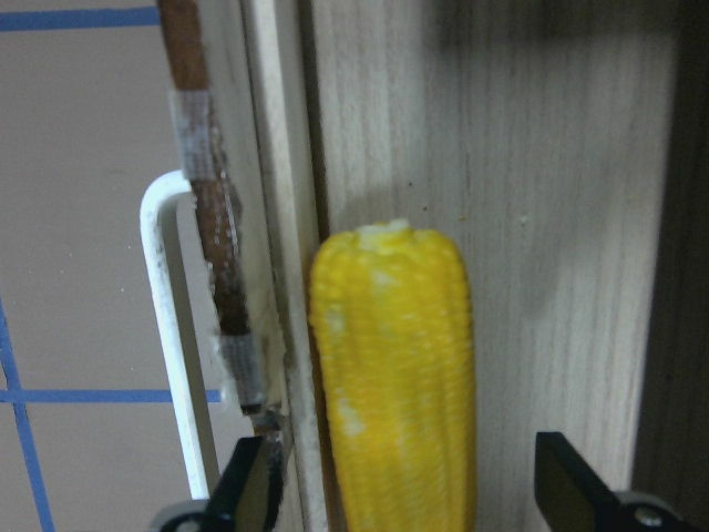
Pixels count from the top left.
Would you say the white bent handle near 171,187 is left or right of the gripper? left
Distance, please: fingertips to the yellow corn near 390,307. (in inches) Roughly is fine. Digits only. 2
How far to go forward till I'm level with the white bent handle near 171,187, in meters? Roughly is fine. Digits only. 0.01
